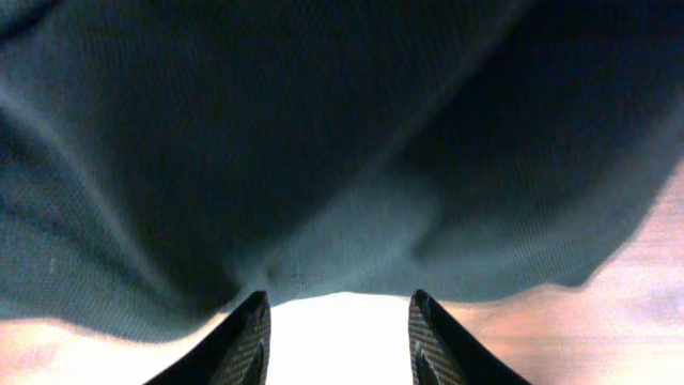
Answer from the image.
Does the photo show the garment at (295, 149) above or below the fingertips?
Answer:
Above.
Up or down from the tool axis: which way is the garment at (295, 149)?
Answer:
Up.
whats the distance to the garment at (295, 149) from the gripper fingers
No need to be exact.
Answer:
0.05 meters.
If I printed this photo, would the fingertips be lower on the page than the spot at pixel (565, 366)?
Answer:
No.
